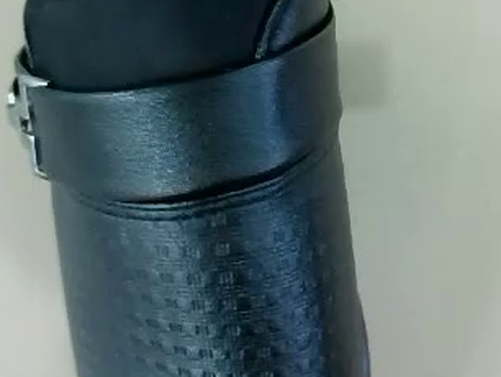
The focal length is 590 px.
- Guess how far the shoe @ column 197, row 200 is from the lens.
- ~4.0 inches
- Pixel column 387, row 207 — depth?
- ~8.8 inches
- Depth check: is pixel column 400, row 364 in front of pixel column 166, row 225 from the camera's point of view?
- no
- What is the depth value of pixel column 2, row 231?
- ~9.1 inches
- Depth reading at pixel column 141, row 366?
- ~4.5 inches
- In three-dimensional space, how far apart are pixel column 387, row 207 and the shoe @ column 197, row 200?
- ~5.4 inches
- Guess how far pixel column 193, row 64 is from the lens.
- ~3.7 inches
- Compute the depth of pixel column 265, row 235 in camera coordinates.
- ~4.2 inches
